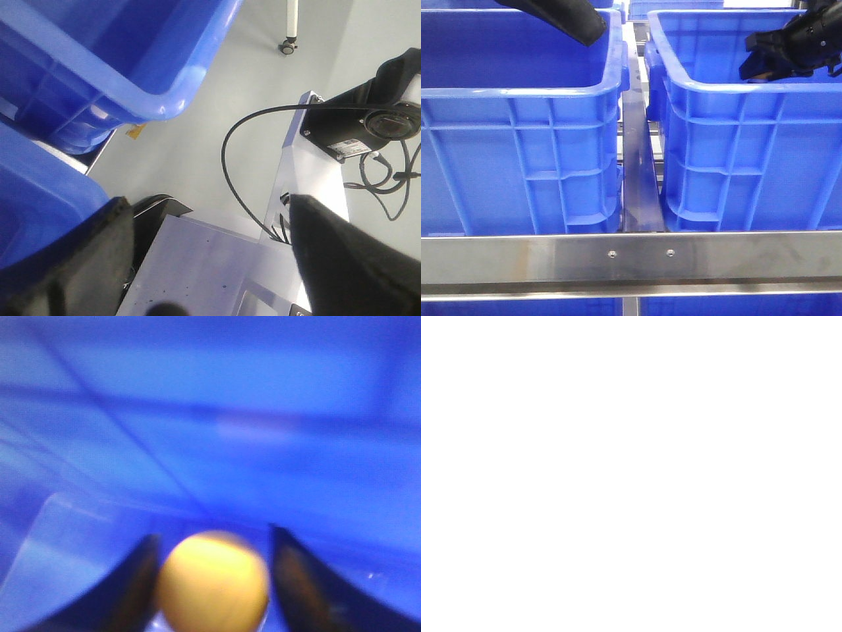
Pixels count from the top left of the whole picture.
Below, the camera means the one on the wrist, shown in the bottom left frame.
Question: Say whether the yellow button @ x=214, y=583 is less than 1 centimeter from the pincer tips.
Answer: no

